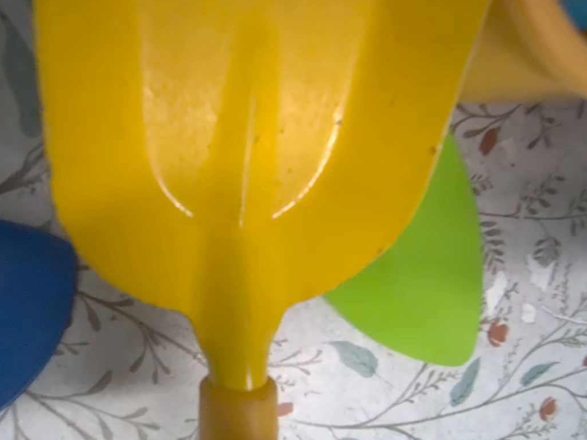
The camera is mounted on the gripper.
In camera coordinates, pixel (31, 271) has a depth of 0.102 m.
Measured from the camera, the yellow shovel at (249, 103) is 0.083 m away.
From the camera's viewpoint, the closer of pixel (393, 345) and pixel (212, 109) is pixel (212, 109).
The image puts pixel (20, 67) at a depth of 0.102 m.
Weighing pixel (361, 324) against pixel (136, 150) for camera distance, the nearer is pixel (136, 150).
